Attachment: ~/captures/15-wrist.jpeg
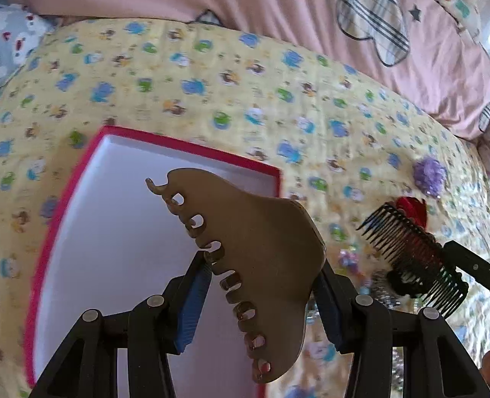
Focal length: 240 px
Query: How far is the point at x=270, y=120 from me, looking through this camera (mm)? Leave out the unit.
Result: 317
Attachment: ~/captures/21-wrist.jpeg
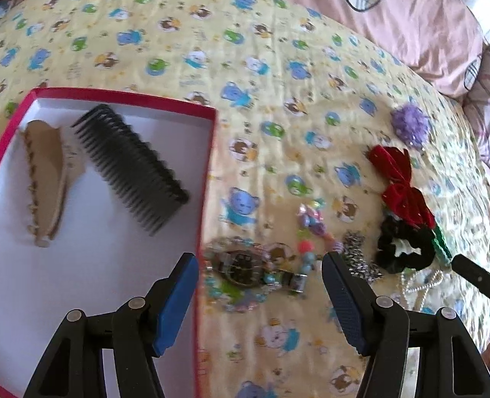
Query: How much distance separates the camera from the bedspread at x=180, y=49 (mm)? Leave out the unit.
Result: 237
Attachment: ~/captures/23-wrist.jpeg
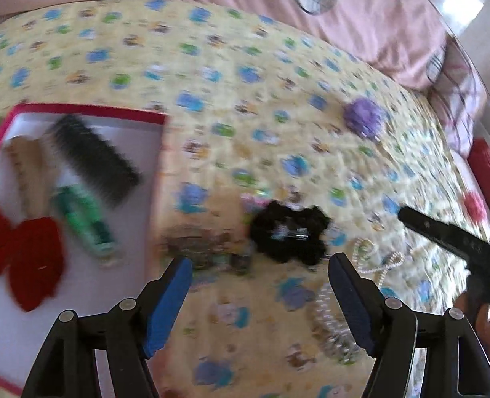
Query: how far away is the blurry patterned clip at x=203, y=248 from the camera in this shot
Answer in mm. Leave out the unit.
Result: 215
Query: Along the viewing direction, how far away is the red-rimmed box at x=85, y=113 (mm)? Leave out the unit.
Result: 203
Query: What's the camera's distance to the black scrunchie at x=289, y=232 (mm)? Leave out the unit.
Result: 215
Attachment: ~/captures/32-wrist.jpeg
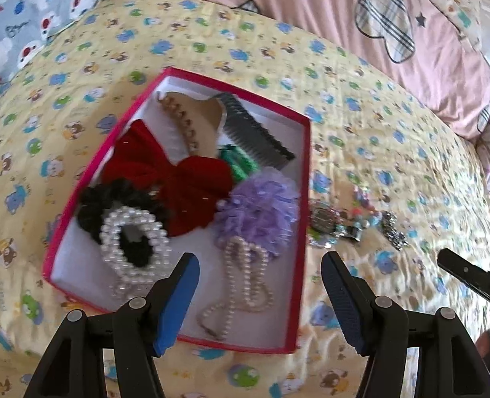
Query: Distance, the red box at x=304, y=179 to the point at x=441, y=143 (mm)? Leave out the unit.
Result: 520
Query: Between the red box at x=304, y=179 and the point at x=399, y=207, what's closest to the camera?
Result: red box at x=304, y=179
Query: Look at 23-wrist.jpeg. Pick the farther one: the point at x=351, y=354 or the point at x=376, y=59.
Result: point at x=376, y=59
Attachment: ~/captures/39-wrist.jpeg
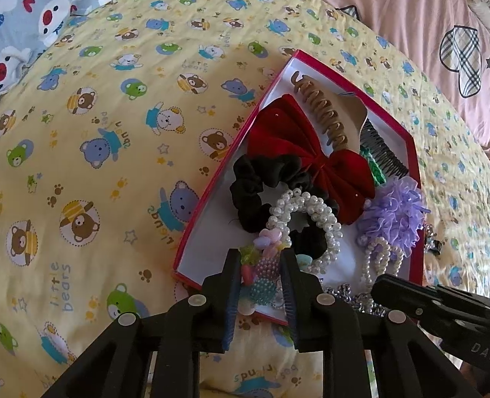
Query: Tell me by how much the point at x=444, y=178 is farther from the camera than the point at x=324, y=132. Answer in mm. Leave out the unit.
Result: 96
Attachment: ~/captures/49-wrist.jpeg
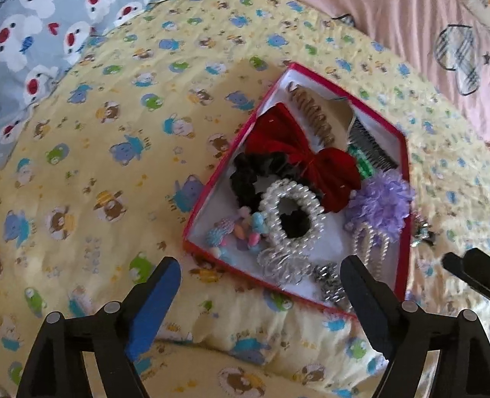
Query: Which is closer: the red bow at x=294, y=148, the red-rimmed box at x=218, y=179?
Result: red-rimmed box
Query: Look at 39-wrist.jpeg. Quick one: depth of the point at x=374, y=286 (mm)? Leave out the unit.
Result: 139
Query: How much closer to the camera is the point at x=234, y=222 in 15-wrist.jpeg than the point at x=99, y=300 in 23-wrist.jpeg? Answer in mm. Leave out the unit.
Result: 50
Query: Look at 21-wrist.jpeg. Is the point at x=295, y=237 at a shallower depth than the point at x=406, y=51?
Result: yes
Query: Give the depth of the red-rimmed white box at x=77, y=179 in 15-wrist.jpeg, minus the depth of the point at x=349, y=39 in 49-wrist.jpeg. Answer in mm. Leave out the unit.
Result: -167
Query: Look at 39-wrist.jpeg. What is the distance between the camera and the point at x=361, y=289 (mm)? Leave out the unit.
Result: 175
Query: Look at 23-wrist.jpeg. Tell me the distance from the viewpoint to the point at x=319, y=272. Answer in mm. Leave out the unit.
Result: 219
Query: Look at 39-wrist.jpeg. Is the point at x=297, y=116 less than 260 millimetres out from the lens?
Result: yes
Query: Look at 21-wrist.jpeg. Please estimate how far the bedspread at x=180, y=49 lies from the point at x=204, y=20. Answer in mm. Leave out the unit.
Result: 66
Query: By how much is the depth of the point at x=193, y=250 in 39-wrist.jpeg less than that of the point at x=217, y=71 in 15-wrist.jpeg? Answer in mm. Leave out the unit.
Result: 172
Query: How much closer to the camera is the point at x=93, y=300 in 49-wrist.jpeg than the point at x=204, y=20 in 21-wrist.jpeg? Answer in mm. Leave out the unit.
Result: 111
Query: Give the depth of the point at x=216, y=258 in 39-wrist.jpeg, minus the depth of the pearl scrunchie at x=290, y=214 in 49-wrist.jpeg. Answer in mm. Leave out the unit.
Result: -52
